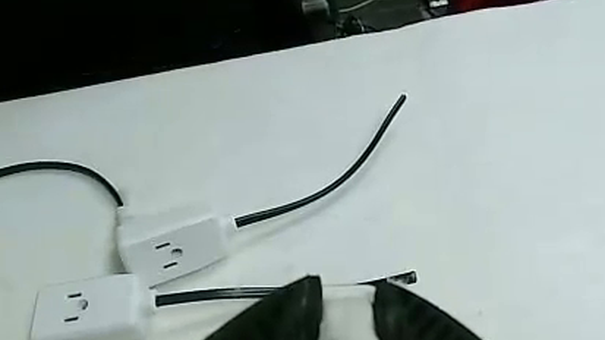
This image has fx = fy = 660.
Input: How long would the plug located at (x=166, y=245) be if I held it up to a ruler?
Options: 28 millimetres | 53 millimetres | 185 millimetres | 99 millimetres
Output: 53 millimetres
Input: how wide would u say the plug located at (x=166, y=245) is
Options: 63 millimetres | 19 millimetres | 35 millimetres
Output: 35 millimetres
